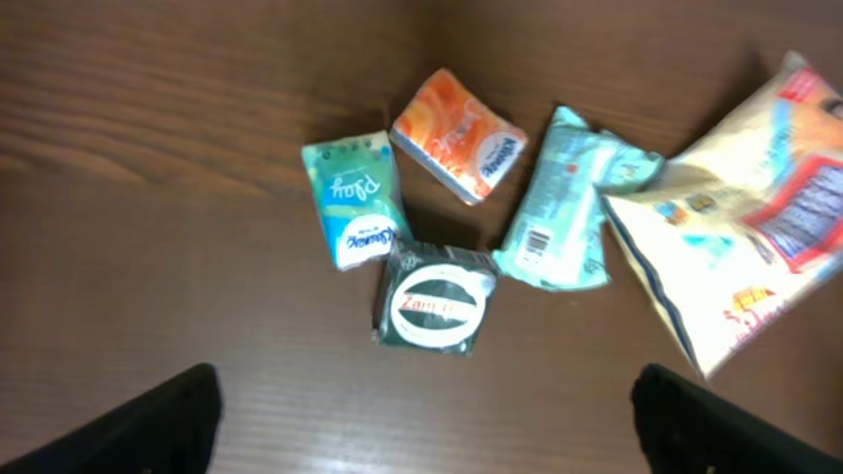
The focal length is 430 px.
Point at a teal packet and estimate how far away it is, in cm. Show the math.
Position in the image: (589, 165)
Edges: (542, 287), (610, 133)
Size in the image = sqrt((610 - 542)**2 + (287 - 133)**2) = 168 px
Real size ~ 11.1 cm
Depth = focal length * real size / size in the image = 430 * 11.1 / 168 = 28.4 cm
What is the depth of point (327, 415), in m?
0.276
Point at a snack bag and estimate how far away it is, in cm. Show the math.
Position in the image: (455, 137)
Edges: (413, 101), (504, 175)
Size in the image = sqrt((504 - 413)**2 + (175 - 101)**2) = 117 px
Real size ~ 7.2 cm
Depth = focal length * real size / size in the image = 430 * 7.2 / 117 = 26.5 cm
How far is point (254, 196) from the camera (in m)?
0.273
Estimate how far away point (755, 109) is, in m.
0.289
